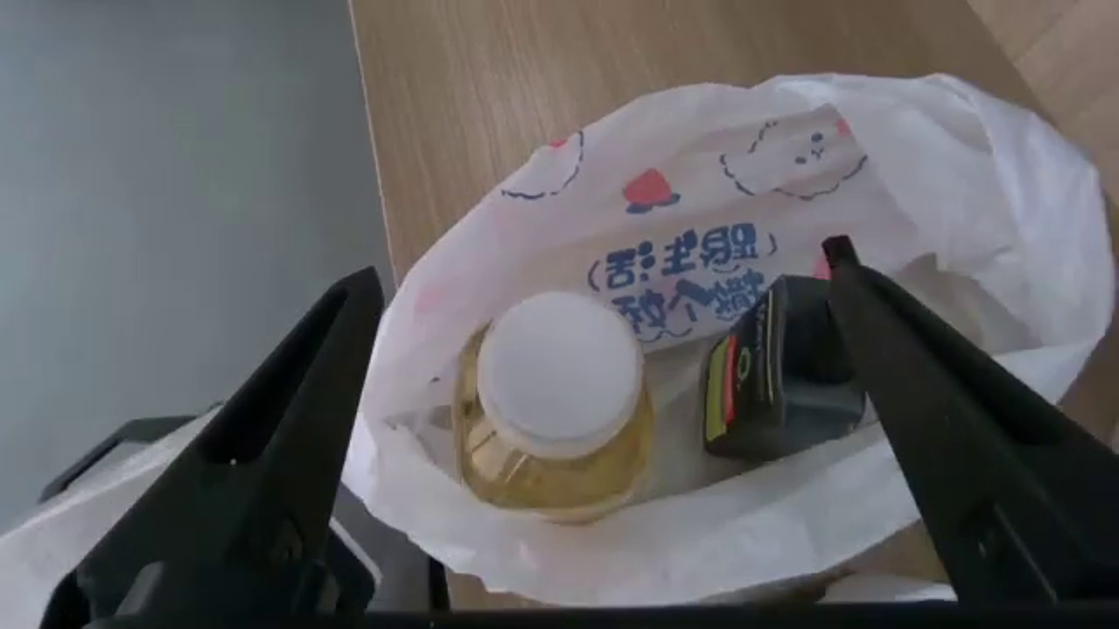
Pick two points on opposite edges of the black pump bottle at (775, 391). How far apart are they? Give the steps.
Physical size ≈ 6.1 cm
Opposite edges: (749, 310), (795, 453)
Size in pixels = √((795 - 749)² + (453 - 310)²) = 150 px
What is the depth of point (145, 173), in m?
1.16
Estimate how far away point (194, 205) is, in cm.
113.5
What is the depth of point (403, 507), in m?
0.23
